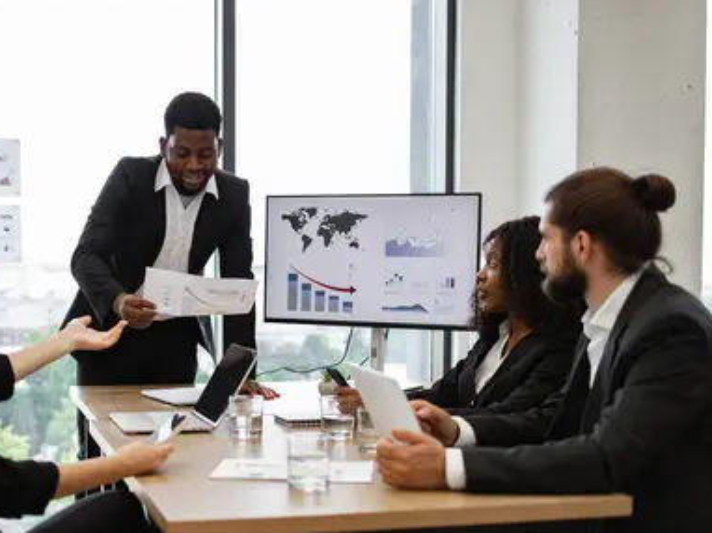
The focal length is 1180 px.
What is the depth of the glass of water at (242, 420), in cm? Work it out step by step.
Endpoints: (244, 394), (244, 440)
Physical span ≈ 10.4 cm
Span in pixels = 440 − 394 = 46 px
Distance from the camera = focal length × physical span ÷ span in pixels = 1180 × 10.4 ÷ 46 = 266.8 cm
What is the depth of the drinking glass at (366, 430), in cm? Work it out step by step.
Endpoints: (356, 414), (373, 451)
Physical span ≈ 9.5 cm
Span in pixels = √((373 − 356)² + (451 − 414)²) = 41 px
Distance from the camera = focal length × physical span ÷ span in pixels = 1180 × 9.5 ÷ 41 = 273.4 cm
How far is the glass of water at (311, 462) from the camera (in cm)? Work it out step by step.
Endpoints: (308, 431), (308, 492)
Physical span ≈ 10.2 cm
Span in pixels = 492 − 431 = 61 px
Distance from the camera = focal length × physical span ÷ span in pixels = 1180 × 10.2 ÷ 61 = 197.3 cm
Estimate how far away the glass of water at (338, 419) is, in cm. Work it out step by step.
Endpoints: (336, 394), (336, 441)
Physical span ≈ 11.2 cm
Span in pixels = 441 − 394 = 47 px
Distance from the camera = focal length × physical span ÷ span in pixels = 1180 × 11.2 ÷ 47 = 281.2 cm
